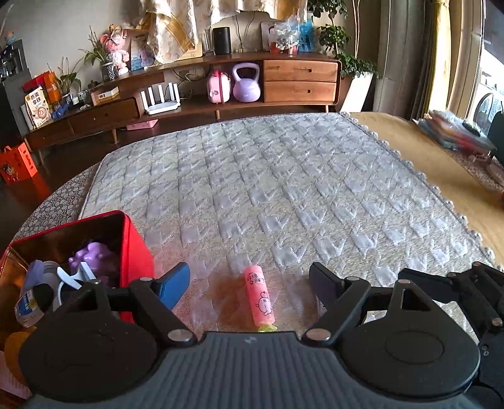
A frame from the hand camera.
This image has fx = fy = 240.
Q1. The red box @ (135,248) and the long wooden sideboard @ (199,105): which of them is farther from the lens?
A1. long wooden sideboard

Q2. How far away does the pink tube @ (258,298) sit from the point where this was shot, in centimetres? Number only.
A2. 17.8

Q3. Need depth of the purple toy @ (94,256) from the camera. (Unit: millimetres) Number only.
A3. 165

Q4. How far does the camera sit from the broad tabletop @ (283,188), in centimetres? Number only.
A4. 29.9

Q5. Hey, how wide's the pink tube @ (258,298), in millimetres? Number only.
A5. 17

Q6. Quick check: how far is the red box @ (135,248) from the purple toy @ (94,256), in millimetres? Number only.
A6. 39

